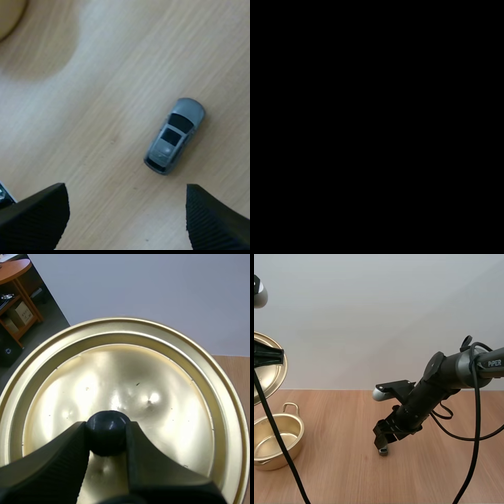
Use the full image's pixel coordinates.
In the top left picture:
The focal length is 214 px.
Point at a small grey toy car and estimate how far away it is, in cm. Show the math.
Position in the image: (175, 135)
Edges: (153, 170), (195, 100)
Size in the image = sqrt((195 - 153)^2 + (170 - 100)^2) = 82 px
Actual size ≈ 6.7 cm
Distance = focal length * actual size / size in the image = 214 * 6.7 / 82 = 17.5 cm
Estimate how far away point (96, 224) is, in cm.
19.9
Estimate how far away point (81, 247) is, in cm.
20.0
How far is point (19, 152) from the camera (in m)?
0.231
